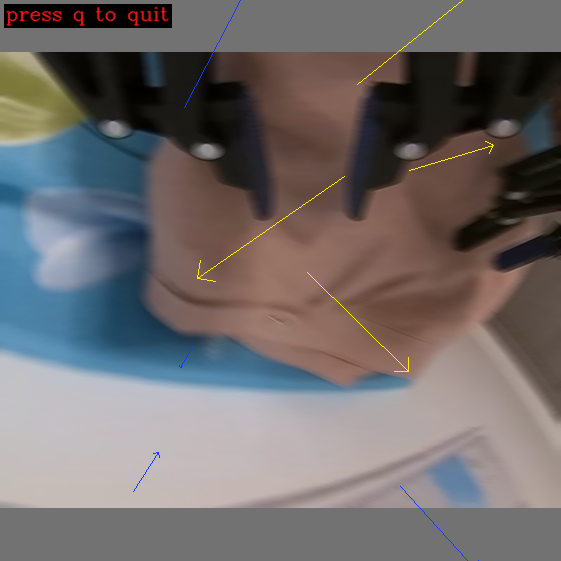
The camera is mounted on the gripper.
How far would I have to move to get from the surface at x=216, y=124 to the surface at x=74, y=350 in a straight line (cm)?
Best guess: 15.4 cm.

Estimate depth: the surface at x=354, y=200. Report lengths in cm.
It's 10.4 cm away.

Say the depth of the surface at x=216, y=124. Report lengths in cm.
About 7.3 cm.

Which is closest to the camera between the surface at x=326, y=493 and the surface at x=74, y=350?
The surface at x=74, y=350, I think.

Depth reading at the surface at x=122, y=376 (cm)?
Close to 17.5 cm.

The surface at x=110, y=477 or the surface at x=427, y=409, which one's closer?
Going with the surface at x=110, y=477.

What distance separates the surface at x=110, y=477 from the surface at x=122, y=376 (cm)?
Straight line: 6.6 cm.

